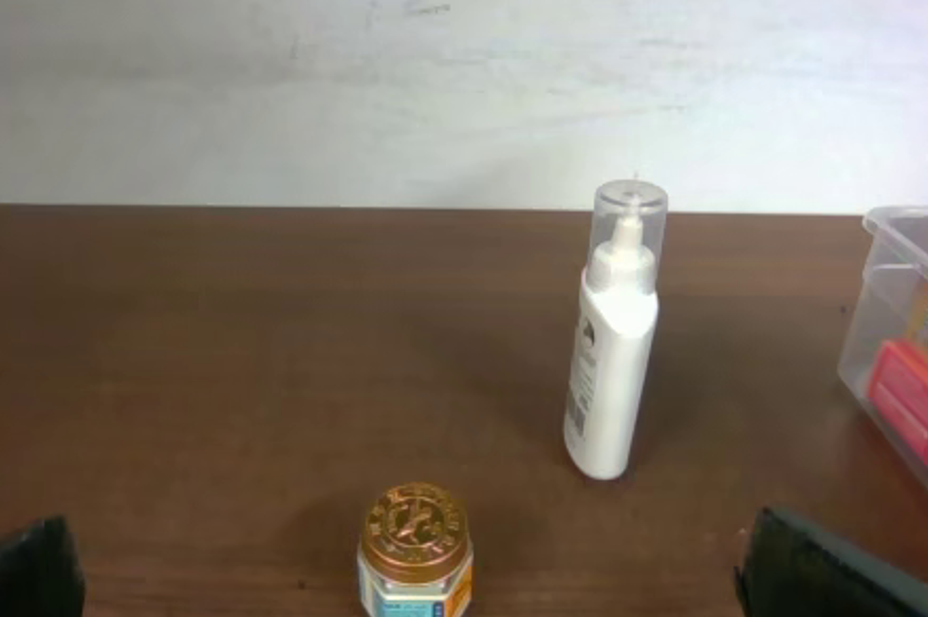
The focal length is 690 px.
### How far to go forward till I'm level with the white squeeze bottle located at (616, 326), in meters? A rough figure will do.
0.19 meters

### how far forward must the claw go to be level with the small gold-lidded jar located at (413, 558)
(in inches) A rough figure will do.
4 inches

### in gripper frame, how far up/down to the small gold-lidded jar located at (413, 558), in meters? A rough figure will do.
down 0.12 meters

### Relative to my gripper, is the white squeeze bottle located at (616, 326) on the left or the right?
right

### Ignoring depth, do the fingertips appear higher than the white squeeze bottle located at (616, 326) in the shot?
no

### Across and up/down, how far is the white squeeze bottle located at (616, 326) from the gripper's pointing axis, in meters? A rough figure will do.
right 0.08 meters, then down 0.07 meters

